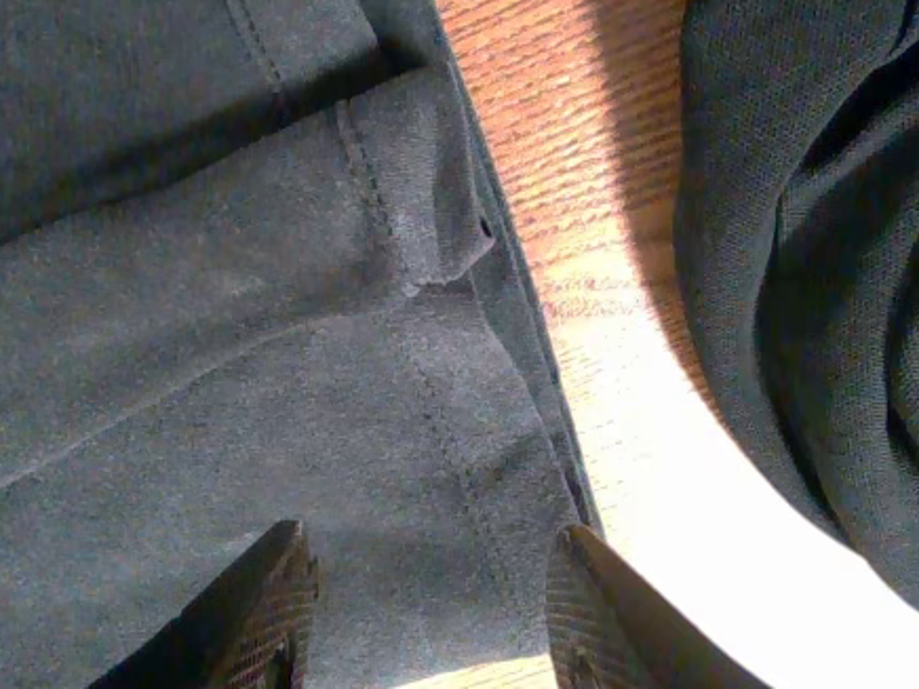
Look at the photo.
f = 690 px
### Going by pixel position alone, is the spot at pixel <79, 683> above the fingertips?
No.

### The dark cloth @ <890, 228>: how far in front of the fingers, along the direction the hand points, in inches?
~2.0 inches.

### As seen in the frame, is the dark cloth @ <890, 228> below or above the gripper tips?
Above.

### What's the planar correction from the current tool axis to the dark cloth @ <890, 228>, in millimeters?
86 millimeters right, then 32 millimeters up.

